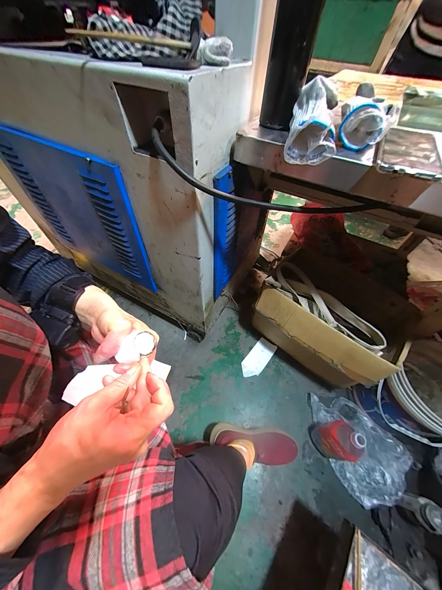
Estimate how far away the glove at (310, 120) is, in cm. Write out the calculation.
Edge pixels: (317, 76), (314, 165)
Physical size ≈ 12.7 cm
Apparent size = √((317 - 314)² + (165 - 76)²) = 89 px
Focal length ≈ 200 px
Distance = focal length × physical size / apparent size = 200 × 12.7 / 89 = 28.5 cm
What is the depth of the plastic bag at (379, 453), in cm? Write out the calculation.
Edge pixels: (307, 400), (405, 490)
Physical size ≈ 42.9 cm
Apparent size = √((405 - 307)² + (490 - 400)²) = 133 px
Distance = focal length × physical size / apparent size = 200 × 42.9 / 133 = 64.5 cm
